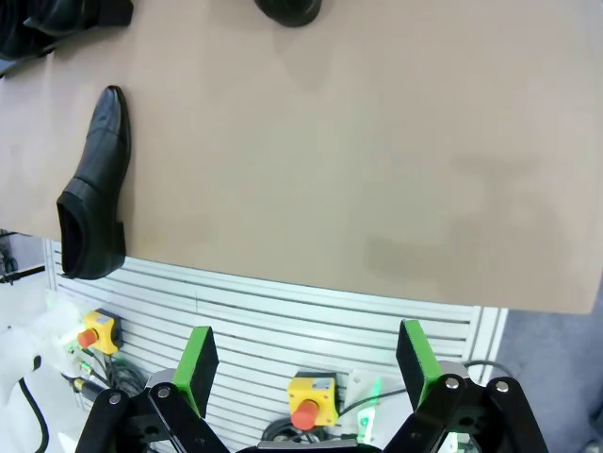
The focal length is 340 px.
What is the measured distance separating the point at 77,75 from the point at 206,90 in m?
0.283

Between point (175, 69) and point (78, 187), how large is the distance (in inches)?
7.84

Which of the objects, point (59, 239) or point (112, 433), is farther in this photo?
point (59, 239)

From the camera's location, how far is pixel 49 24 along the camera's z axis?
0.291m

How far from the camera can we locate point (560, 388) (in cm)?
112.3

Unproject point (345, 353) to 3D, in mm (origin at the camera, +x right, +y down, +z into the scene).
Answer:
(74, 200, 544)

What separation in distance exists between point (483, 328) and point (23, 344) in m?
0.909

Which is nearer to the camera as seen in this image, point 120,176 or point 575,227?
point 575,227

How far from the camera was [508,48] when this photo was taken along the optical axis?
0.285m

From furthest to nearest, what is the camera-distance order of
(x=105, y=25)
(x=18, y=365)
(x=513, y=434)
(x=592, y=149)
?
(x=18, y=365), (x=105, y=25), (x=592, y=149), (x=513, y=434)

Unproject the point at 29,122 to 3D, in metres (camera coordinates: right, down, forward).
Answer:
(-0.544, -0.223, 0.505)

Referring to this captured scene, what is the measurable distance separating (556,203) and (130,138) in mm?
544

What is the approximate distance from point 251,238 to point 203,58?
23.6 centimetres

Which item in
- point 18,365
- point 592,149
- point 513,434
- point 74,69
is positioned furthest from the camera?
point 18,365

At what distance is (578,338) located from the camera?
3.525 feet

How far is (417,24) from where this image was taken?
309 mm

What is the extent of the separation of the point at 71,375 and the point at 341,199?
798 millimetres

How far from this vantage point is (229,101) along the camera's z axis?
38.3 centimetres

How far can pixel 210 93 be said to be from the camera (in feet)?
1.274

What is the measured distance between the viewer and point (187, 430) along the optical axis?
78mm

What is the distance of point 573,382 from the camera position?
1.098 m

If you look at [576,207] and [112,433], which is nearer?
[112,433]

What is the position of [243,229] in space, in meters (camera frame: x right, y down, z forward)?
(-0.069, -0.004, 0.405)
